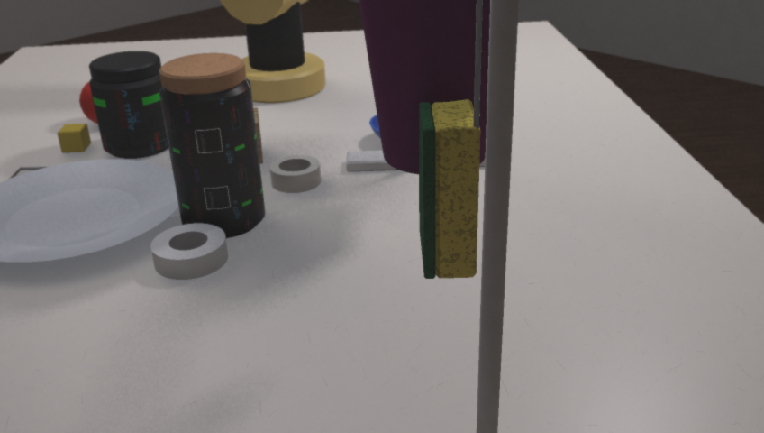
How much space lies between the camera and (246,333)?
1.857 ft

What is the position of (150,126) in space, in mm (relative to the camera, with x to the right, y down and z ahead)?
(-251, -97, 844)

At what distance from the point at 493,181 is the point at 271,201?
0.468 metres

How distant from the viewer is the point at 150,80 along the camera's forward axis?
830 millimetres

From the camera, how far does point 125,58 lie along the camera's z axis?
84.8cm

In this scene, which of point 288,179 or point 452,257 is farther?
point 288,179

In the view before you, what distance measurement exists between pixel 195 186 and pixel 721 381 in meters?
0.431

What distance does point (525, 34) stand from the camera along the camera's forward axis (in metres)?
1.260

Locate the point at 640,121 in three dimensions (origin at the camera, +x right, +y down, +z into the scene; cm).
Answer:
(30.1, -11.1, 90.9)

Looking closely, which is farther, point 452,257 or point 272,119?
point 272,119

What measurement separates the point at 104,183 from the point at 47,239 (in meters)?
0.111

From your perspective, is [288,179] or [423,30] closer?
[423,30]

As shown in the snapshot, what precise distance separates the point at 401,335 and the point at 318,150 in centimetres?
35.4

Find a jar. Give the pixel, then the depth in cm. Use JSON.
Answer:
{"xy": [213, 142], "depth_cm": 64.3}

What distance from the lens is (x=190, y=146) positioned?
25.40 inches

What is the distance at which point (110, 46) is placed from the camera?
1.277m

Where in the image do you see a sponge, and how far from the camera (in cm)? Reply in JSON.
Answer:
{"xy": [449, 188], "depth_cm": 38.8}

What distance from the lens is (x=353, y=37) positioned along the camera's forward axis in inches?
50.34

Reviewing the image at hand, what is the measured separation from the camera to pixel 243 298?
0.607 meters
